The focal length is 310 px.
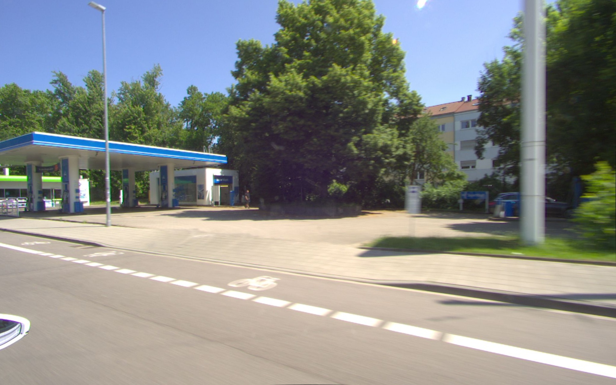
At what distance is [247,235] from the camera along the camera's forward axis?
11.5m

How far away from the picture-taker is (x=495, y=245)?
7796 mm

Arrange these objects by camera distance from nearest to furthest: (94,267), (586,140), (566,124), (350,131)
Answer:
(94,267) < (586,140) < (566,124) < (350,131)

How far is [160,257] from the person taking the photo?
8.65 metres

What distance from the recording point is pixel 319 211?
22486 millimetres

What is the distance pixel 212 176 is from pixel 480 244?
116 ft

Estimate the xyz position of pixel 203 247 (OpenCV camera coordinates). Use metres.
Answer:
(-3.20, 1.43, 9.61)

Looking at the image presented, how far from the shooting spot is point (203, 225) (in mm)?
15611

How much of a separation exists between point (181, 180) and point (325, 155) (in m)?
27.0

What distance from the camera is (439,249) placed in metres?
7.58

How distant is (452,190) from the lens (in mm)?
29023

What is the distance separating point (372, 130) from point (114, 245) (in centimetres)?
1606

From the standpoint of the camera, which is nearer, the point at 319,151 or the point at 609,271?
the point at 609,271

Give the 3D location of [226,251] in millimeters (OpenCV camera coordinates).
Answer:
(-2286, 1441, 8846)

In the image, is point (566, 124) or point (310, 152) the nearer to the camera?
point (566, 124)

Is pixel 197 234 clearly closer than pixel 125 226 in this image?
Yes

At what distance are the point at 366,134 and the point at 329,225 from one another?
861 cm

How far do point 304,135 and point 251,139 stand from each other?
4481 millimetres

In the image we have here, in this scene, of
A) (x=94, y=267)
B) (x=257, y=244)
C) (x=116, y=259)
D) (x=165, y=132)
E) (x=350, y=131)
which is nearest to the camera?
(x=94, y=267)

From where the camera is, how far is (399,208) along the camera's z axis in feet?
99.2

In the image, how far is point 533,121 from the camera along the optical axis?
7.11m

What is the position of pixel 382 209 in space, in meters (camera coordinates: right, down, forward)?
(7.28, 1.02, 30.75)

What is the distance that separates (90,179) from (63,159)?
1107 inches
